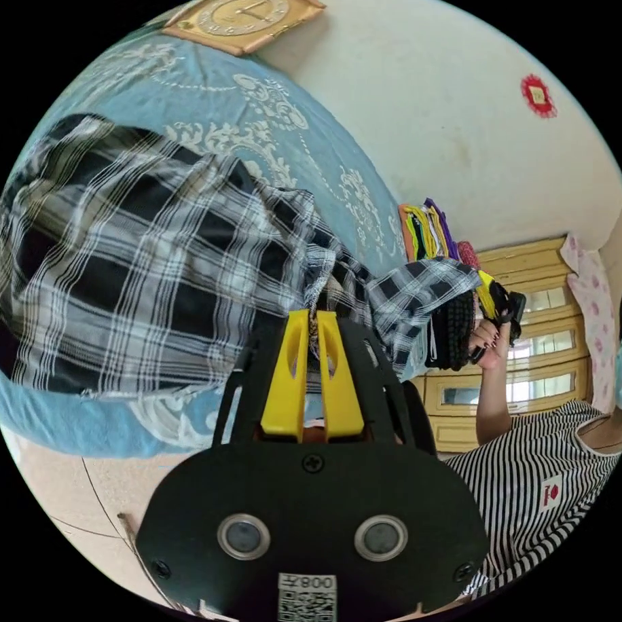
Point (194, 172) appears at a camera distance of 156 mm.
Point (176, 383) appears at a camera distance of 126 mm.
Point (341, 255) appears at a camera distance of 378 mm.
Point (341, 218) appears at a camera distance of 433 mm.
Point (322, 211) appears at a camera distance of 374 mm.
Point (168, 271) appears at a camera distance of 137 mm.
